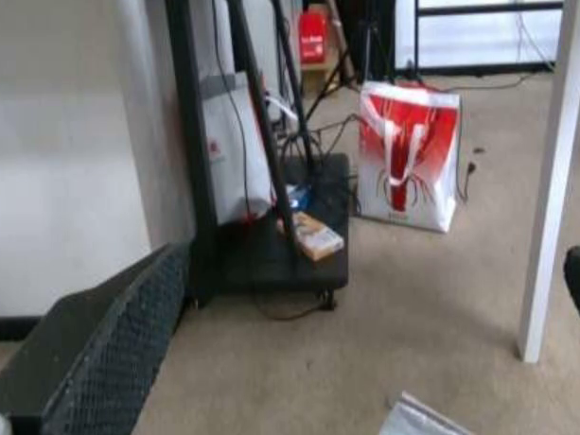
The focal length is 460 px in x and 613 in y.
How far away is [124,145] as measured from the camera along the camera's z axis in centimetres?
93.7

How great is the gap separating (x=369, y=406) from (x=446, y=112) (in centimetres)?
66.4

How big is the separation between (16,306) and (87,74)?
0.471 meters

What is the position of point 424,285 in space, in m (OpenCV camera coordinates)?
(0.339, 0.129, 1.121)

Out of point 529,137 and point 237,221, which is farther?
point 529,137

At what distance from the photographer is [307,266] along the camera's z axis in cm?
109.3

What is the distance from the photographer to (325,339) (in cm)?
100.2

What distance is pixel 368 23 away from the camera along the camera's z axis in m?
2.629

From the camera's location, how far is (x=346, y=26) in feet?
8.895

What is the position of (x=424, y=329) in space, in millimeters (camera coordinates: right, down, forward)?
(302, 190, 994)

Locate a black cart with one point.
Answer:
(259, 179)

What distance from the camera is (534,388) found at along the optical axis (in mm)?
824

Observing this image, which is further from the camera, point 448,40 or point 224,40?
point 448,40

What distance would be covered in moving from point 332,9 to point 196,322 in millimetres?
1898

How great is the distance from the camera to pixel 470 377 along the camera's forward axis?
0.869m

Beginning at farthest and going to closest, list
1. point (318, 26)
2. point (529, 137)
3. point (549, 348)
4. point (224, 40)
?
point (318, 26)
point (529, 137)
point (224, 40)
point (549, 348)

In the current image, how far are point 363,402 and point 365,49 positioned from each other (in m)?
2.098

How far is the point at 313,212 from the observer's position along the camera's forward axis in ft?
4.204
